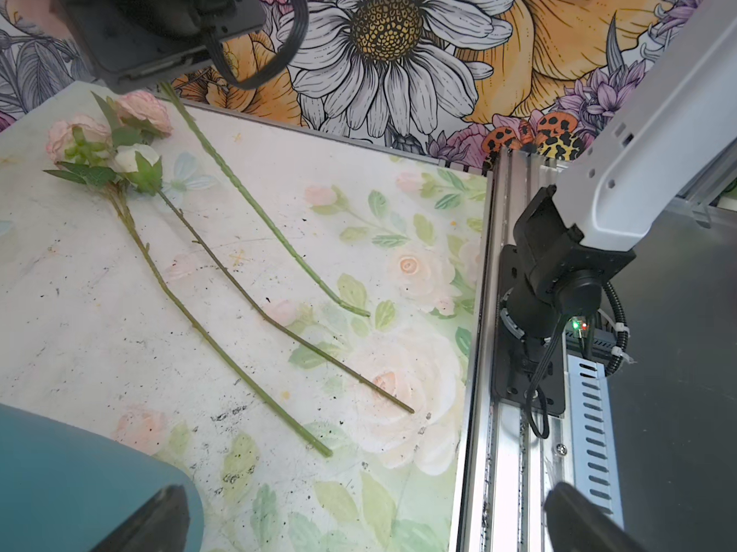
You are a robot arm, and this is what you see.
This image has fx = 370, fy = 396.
Operator: Starting a slow upward pan at the bottom of the picture, which would a viewer see before the other: the blue vase at pixel (22,488) or the stem at pixel (280,238)?
Robot: the blue vase
Operator: Suppose this photo were printed on window glass so it reads correctly from indoors. Seen from outdoors, is the blue vase at pixel (22,488) to the left or right of the stem at pixel (280,238)?
Robot: right
Operator: If the gripper traveled in a straight line from the camera to each object, which trip would be shorter, the stem at pixel (280,238) or the blue vase at pixel (22,488)?
Robot: the blue vase
Operator: From the camera's view, which side of the stem at pixel (280,238), left or right, is farther from the gripper?
Robot: left
Operator: In a depth map from this camera where larger values mean farther, would the blue vase at pixel (22,488) have a larger value than the stem at pixel (280,238)?
Robot: no
Operator: If a tool sits on the right side of the blue vase at pixel (22,488) in the camera's view and pushes it sideways, will the blue vase at pixel (22,488) move away from the gripper?
Robot: yes
